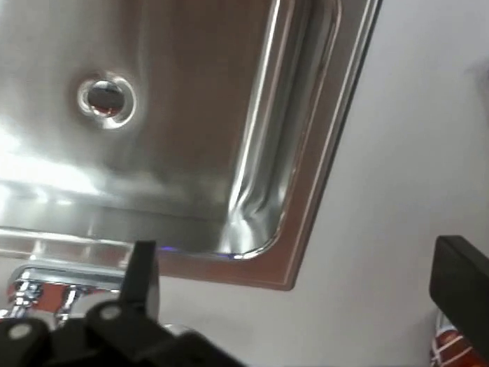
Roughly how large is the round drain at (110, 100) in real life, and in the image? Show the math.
Actual size ≈ 6.4 cm
Edge pixels: (80, 108), (134, 95)
Size in pixels = √((134 - 80)² + (108 - 95)²) = 56 px
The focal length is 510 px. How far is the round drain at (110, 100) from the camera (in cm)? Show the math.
Distance = focal length · actual size / size in pixels = 510 · 6.4 / 56 = 58.3 cm
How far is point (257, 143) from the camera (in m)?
0.580
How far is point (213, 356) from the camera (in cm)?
9.1
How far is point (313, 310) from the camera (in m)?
0.591
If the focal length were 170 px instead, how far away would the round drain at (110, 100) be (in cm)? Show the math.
Distance = focal length · actual size / size in pixels = 170 · 6.4 / 56 = 19.4 cm
